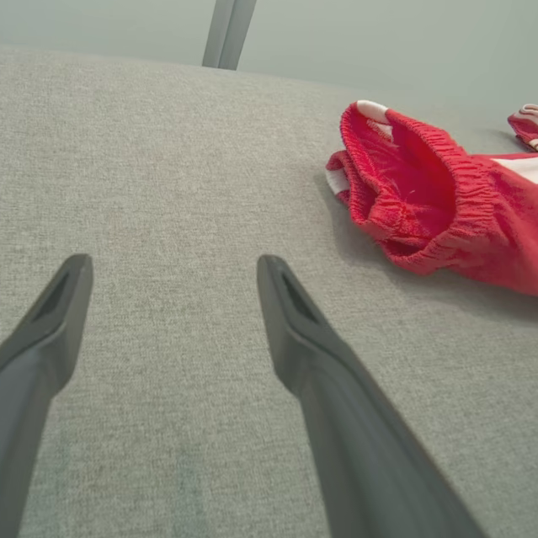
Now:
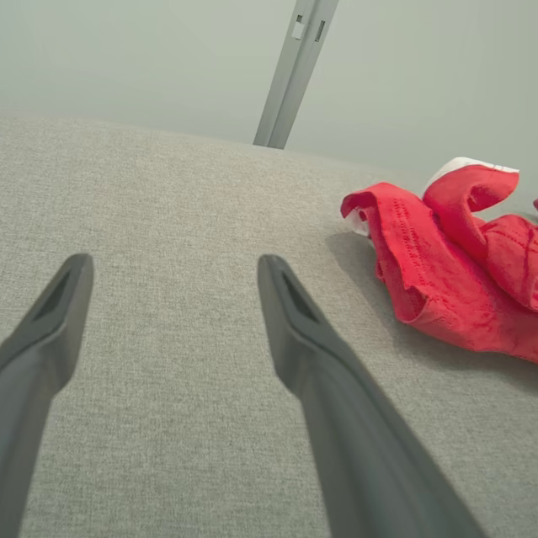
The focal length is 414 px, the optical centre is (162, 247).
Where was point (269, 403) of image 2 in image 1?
[229, 422]
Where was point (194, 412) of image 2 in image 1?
[130, 453]
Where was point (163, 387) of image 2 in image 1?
[87, 423]
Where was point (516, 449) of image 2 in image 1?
[517, 430]
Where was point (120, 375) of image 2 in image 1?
hidden
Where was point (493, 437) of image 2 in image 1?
[492, 420]
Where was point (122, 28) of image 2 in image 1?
out of view
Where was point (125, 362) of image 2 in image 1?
hidden
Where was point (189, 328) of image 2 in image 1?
[122, 329]
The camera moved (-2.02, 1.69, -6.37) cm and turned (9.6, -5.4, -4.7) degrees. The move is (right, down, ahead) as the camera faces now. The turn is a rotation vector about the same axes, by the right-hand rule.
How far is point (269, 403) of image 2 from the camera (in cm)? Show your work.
Same point in image 1: (229, 422)
Lens distortion: small
Corrected for the turn = (229, 422) rotated by (-9.6, 5.4, 4.7) degrees = (259, 523)
Disparity in y = 523 − 403 = 120 px
Pixels from centre = 523 − 247 = 276 px
Depth = (focal length × move down − pixels from centre × move ahead) ÷ disparity = (414 × 1.69 − 276 × (-6.37)) ÷ 120 = (699.66 − (-1758.12)) ÷ 120 = 2457.78 ÷ 120 = 20.5 cm
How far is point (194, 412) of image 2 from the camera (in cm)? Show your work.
Same point in image 1: (130, 453)
Lens distortion: small
Corrected for the turn = (130, 453) rotated by (-9.6, 5.4, 4.7) degrees = (146, 545)
Disparity in y = 545 − 412 = 133 px
Pixels from centre = 545 − 247 = 298 px
Depth = (focal length × move down − pixels from centre × move ahead) ÷ disparity = (414 × 1.69 − 298 × (-6.37)) ÷ 133 = (699.66 − (-1898.26)) ÷ 133 = 2597.92 ÷ 133 = 19.5 cm
